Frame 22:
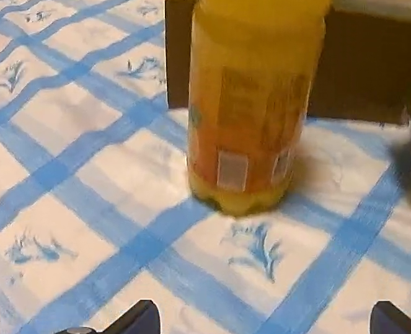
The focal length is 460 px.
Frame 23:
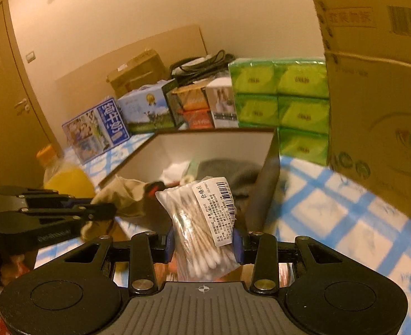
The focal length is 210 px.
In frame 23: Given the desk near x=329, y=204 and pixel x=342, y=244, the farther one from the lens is the desk near x=329, y=204.
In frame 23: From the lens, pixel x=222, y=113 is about 66.5 cm away.
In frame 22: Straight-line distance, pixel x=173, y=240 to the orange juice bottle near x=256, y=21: 17.2 cm.
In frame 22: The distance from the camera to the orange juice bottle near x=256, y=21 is 25.6 cm.
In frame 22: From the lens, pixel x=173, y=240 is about 34.4 cm away.
